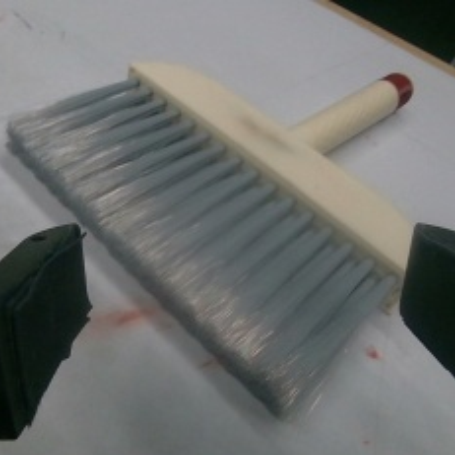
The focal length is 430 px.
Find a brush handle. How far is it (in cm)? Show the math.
Position in the image: (353, 113)
Edge pixels: (346, 97), (364, 129)
Size in pixels = sqrt((364 - 346)**2 + (129 - 97)**2) = 37 px
Actual size ~ 2.1 cm
Depth = focal length * actual size / size in pixels = 430 * 2.1 / 37 = 24.4 cm
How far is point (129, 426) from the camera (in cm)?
11.8
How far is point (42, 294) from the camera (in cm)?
7.8
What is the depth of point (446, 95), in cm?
33.9
